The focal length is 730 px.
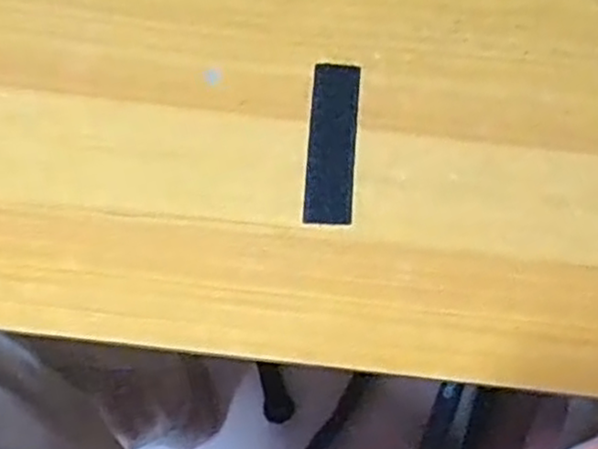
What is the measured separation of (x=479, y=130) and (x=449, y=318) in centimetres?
8.1

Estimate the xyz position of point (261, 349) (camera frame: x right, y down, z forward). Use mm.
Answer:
(-14, 48, 281)

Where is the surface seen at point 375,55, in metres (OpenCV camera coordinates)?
(0.033, -0.072, 0.313)

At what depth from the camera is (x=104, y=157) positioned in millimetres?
311

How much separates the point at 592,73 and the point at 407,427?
1.681 ft

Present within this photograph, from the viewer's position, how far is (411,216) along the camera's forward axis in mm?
298

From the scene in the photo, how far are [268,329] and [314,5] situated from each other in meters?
0.143

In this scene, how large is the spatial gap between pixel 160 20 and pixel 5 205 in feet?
0.338

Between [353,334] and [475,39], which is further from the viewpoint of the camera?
[475,39]

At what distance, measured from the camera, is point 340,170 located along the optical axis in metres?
0.298

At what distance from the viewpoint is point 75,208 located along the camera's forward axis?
1.001 ft

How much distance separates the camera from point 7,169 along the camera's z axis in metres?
0.307

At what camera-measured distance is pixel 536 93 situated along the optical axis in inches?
12.30

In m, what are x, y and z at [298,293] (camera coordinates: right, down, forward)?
(0.000, 0.027, 0.289)

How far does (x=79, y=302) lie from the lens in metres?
0.291

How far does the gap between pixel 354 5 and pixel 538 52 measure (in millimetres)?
83

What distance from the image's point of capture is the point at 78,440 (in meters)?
0.398

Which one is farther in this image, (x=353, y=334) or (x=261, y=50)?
(x=261, y=50)

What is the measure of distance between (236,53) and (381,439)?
53.7 cm

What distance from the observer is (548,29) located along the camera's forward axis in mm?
322
